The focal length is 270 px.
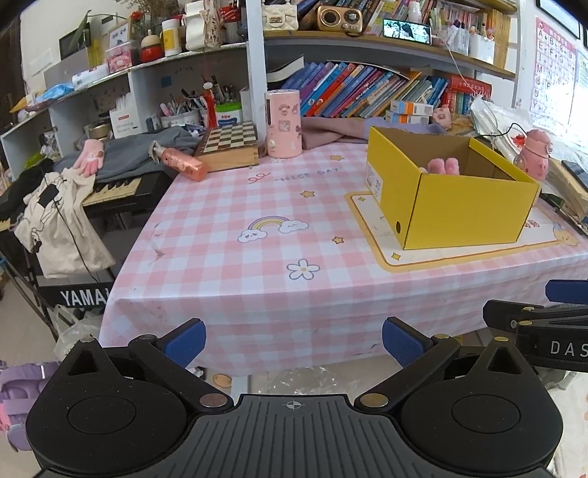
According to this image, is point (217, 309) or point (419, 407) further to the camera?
point (217, 309)

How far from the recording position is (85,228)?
0.531m

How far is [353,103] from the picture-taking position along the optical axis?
0.786 metres

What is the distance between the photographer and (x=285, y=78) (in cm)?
68.9

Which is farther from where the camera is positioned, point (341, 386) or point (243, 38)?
point (341, 386)

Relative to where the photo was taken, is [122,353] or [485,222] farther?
[485,222]

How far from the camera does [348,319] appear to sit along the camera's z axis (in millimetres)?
353

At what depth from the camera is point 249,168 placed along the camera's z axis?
0.597 metres

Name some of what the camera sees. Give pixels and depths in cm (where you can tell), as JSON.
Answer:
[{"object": "pink flask", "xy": [537, 154]}, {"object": "chessboard box", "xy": [230, 143], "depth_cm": 60.3}, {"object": "pink cylinder", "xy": [284, 125], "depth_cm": 58.0}, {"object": "yellow cardboard box", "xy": [452, 210], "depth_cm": 31.9}, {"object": "pink checked table", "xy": [257, 265], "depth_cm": 35.0}]

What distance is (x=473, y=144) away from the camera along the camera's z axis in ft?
1.472

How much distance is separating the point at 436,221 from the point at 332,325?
0.652 ft

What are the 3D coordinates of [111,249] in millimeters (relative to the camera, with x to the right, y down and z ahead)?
(-827, -16, 1040)

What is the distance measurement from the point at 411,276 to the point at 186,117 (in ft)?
2.871

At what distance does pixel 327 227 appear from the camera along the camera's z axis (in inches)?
16.14

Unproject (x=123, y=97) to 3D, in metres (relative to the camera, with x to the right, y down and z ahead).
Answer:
(-0.617, -0.561, 0.724)

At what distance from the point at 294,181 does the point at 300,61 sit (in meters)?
0.435

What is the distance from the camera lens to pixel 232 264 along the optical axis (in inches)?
13.92

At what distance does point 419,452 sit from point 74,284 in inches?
47.18
